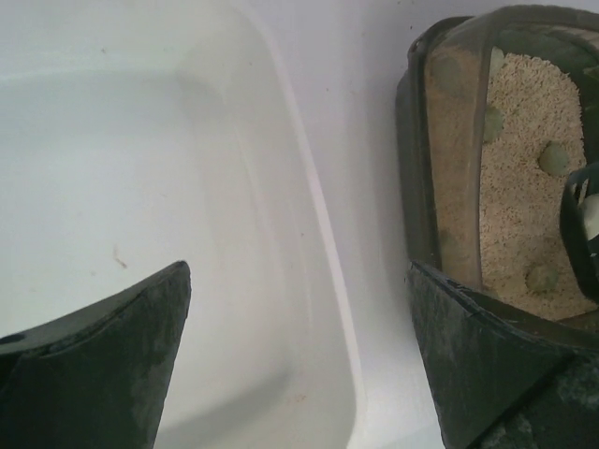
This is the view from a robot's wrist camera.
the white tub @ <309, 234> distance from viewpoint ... 0.265 m
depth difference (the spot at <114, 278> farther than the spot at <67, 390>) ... 0.201 m
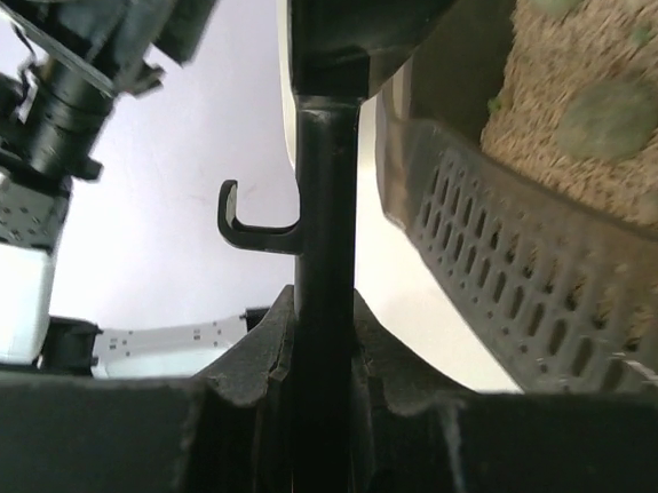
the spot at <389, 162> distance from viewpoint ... 0.223 m
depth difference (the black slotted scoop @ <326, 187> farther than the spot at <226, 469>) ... 0.032 m
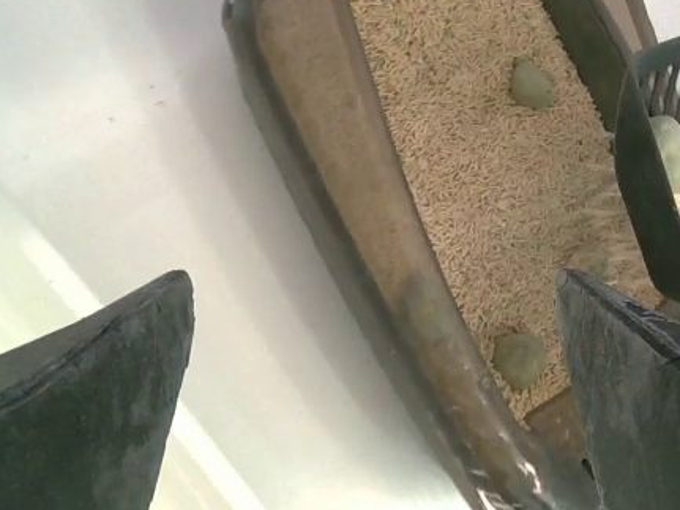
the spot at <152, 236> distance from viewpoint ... 0.314 m
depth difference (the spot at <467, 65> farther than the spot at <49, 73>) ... 0.088 m
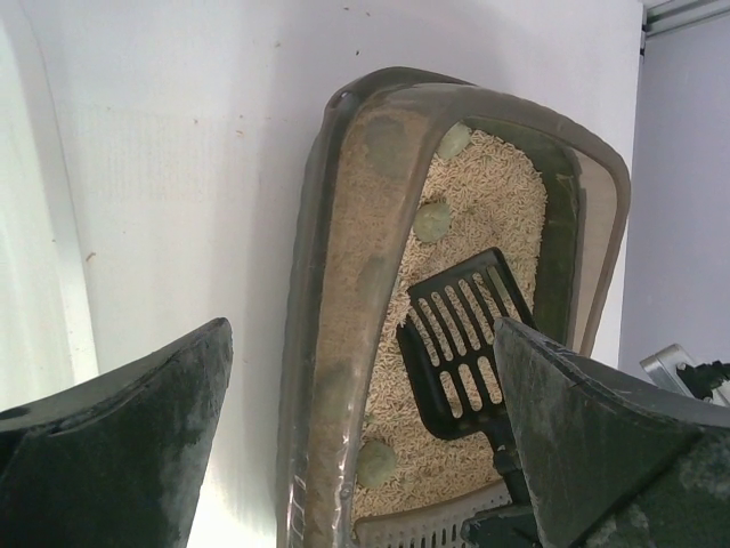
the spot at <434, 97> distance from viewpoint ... 0.222 m
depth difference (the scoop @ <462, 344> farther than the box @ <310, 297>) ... 0.080 m
